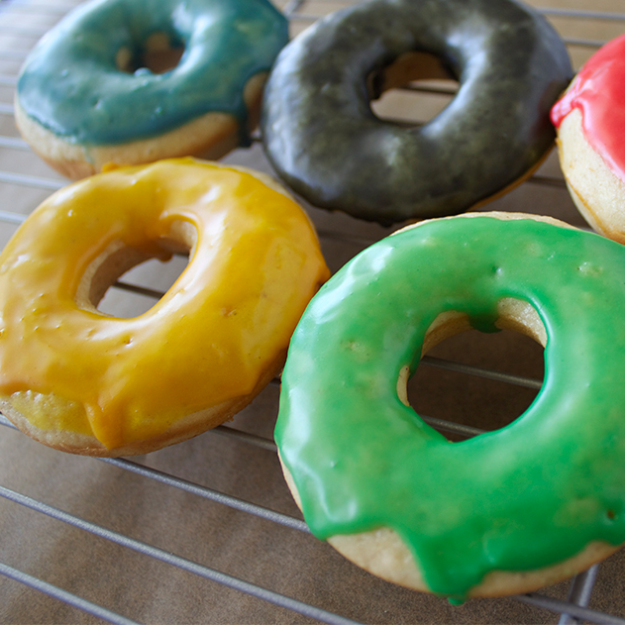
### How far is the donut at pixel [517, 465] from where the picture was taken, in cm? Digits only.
15.6

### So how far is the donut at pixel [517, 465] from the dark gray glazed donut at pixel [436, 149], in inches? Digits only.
3.5

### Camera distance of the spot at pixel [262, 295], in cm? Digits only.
19.0

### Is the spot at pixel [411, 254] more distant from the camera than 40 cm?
no

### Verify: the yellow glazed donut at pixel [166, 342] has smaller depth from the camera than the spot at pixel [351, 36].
yes

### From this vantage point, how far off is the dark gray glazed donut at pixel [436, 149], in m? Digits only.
0.212

